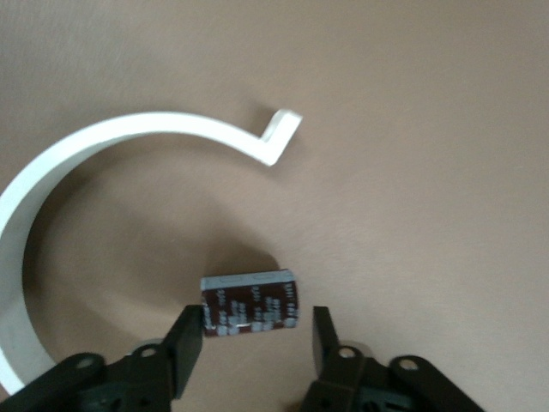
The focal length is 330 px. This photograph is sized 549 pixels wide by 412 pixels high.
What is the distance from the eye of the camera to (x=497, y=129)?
198mm

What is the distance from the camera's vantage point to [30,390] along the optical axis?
9.4 cm

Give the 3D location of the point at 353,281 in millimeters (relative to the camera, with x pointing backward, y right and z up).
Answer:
(-190, 44, -41)

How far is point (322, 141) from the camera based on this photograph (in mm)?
175

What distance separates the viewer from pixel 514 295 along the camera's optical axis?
219 mm

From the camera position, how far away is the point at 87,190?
0.15 meters

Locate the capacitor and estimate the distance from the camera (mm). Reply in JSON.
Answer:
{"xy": [250, 304], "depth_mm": 147}

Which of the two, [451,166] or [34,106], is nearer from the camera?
[34,106]

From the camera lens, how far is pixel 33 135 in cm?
14.4

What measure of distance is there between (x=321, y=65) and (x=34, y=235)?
159 mm

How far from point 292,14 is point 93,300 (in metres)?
0.17

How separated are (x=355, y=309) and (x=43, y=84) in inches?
7.53

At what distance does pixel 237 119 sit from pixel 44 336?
139 mm

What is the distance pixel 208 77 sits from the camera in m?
0.16

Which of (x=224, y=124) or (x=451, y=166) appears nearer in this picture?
(x=224, y=124)

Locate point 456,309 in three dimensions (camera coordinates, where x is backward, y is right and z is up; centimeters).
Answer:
(-21.0, 11.4, -6.3)

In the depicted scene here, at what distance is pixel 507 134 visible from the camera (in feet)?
0.66

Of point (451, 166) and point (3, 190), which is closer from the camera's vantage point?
point (3, 190)
